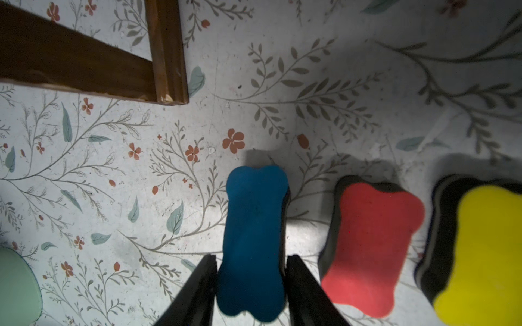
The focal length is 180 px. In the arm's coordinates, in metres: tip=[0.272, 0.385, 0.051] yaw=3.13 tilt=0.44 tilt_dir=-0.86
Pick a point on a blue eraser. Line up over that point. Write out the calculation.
Blue eraser: pixel (251, 288)
Where the gripper would land: (253, 264)
Error right in the picture ≈ 0.002 m
Error up in the picture ≈ -0.003 m
Picture right, in the arm's axes = (cos(yaw), sin(yaw)) = (cos(3.13), sin(3.13)) = (-1.000, 0.012)
Picture up, in the arm's axes = (-sin(yaw), cos(yaw)) = (-0.012, -1.000)
Move = error right × picture right + error up × picture up = 0.002 × (-1.000, 0.012) + (-0.003) × (-0.012, -1.000) = (-0.002, 0.003) m
Goal = tip + move = (0.272, 0.385) + (-0.002, 0.003) = (0.270, 0.388) m
Length of the move = √((-0.002)² + 0.003²) = 0.004 m
Lined up before the move (within 0.02 m)? 0.004 < 0.02, so yes
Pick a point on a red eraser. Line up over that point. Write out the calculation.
Red eraser: pixel (379, 213)
Where the gripper would land: (253, 264)
Error right in the picture ≈ 0.061 m
Error up in the picture ≈ 0.025 m
Picture right, in the arm's axes = (cos(yaw), sin(yaw)) = (cos(3.13), sin(3.13)) = (-1.000, 0.012)
Picture up, in the arm's axes = (-sin(yaw), cos(yaw)) = (-0.012, -1.000)
Move = error right × picture right + error up × picture up = 0.061 × (-1.000, 0.012) + 0.025 × (-0.012, -1.000) = (-0.061, -0.024) m
Goal = tip + move = (0.272, 0.385) + (-0.061, -0.024) = (0.211, 0.361) m
Length of the move = √((-0.061)² + (-0.024)²) = 0.066 m
Lined up before the move (within 0.02 m)? 0.066 ≥ 0.02, so no
